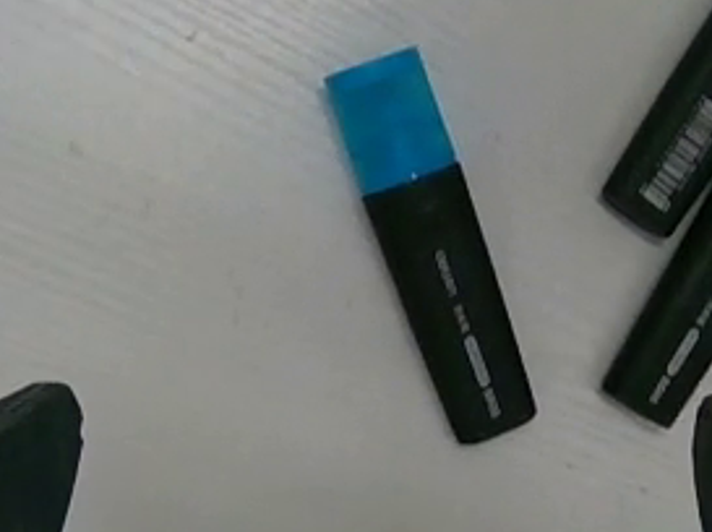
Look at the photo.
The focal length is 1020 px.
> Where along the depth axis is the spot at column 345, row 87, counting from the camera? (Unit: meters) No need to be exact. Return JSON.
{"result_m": 0.26}
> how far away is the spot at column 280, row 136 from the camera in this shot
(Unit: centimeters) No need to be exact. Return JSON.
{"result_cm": 27}
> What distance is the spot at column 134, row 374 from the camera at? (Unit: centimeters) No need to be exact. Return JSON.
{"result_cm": 27}
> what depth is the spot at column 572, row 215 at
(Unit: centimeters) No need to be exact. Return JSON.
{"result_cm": 28}
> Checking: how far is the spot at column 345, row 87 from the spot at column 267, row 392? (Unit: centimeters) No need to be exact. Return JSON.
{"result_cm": 8}
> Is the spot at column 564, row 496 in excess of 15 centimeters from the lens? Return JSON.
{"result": true}
